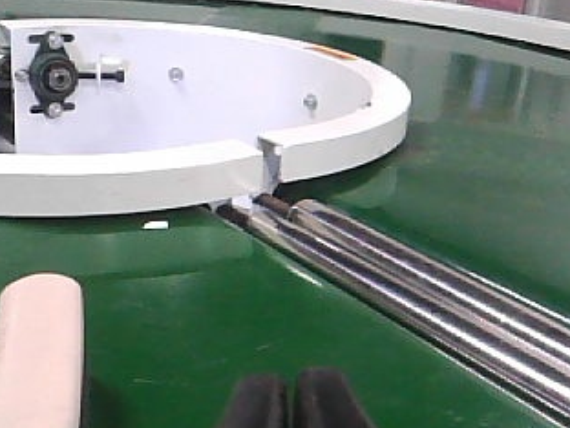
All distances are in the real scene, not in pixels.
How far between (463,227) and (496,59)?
69.9cm

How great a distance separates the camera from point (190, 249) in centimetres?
61.0

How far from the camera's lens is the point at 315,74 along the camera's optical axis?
1.063 metres

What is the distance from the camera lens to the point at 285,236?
2.109 feet

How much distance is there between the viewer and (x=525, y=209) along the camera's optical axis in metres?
0.740

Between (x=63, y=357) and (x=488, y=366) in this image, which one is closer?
(x=63, y=357)

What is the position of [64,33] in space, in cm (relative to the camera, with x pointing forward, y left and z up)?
(111.0, 27.0, 22.2)

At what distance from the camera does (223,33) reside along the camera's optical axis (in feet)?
3.749

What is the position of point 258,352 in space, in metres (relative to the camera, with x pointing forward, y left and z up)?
(0.491, 0.014, -0.075)

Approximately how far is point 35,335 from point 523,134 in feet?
2.255

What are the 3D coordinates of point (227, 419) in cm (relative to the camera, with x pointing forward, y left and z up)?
(10.1, 0.6, -2.3)

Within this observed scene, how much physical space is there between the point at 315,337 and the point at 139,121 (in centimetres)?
70.4

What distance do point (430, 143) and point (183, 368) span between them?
492mm

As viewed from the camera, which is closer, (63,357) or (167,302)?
(63,357)

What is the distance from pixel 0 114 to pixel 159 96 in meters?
0.196

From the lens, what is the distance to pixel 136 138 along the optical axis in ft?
3.806

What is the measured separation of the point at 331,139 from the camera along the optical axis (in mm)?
743

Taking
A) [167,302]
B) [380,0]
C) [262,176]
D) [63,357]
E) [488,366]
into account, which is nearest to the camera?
[63,357]

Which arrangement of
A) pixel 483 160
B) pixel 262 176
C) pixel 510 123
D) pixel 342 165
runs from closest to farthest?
pixel 262 176
pixel 342 165
pixel 483 160
pixel 510 123

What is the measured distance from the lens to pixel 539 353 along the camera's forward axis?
0.514 meters

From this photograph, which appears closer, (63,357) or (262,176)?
(63,357)

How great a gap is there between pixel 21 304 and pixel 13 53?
2.431ft

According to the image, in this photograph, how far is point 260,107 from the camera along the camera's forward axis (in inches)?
44.02
